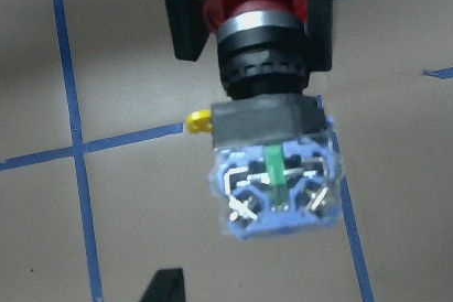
**Identify whether the button seen at (x=268, y=127) is left or right of the gripper in the image.**
Left

